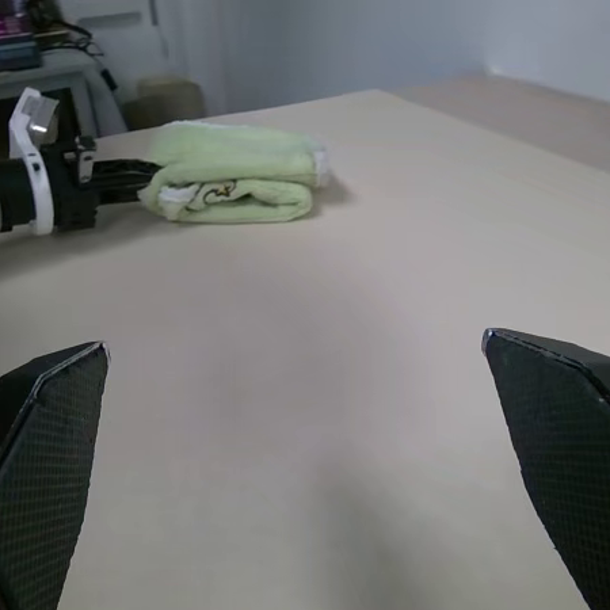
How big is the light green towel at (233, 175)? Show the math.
Real size ≈ 13.2 cm
Edge pixels: (162, 169), (324, 183)
Apparent size = √((324 − 162)² + (183 − 169)²) = 163 px
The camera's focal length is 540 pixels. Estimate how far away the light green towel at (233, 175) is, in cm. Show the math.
Depth = focal length × real size ÷ apparent size = 540 × 13.2 ÷ 163 = 43.7 cm
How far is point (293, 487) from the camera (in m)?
0.223
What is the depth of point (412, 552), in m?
0.193
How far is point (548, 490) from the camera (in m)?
0.081
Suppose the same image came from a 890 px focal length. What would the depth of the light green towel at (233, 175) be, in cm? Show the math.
Depth = focal length × real size ÷ apparent size = 890 × 13.2 ÷ 163 = 72.1 cm
